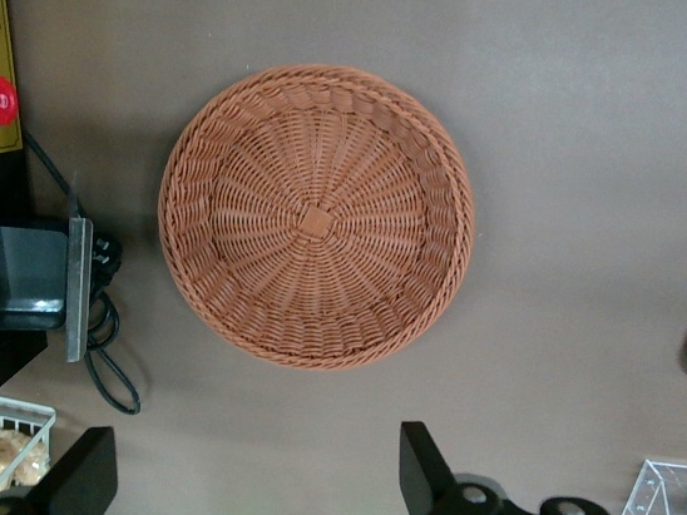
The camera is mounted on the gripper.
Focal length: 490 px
Prompt: Of the spot at (312,372) and the spot at (320,162), which lies nearer to the camera?
Response: spot at (320,162)

Prompt: Estimate the distance that separates the spot at (92,356) and the basket @ (316,214). Report lengths in cm. Leave out the unit.
Response: 32.5

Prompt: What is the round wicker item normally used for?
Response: Holding or serving items

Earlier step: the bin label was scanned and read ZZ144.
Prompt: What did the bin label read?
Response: The bin label read ZZ144.

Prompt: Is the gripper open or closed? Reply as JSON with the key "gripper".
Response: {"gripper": "open"}

Prompt: What is the distance between the camera and the spot at (29,20) in cm? Leave out the unit.
Response: 44.9

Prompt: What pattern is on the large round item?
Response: It has a woven pattern with strands radiating out from the center.

Prompt: How much distance separates the camera from the basket @ (316,214) in cm? Leave out the unit.
Response: 49.3

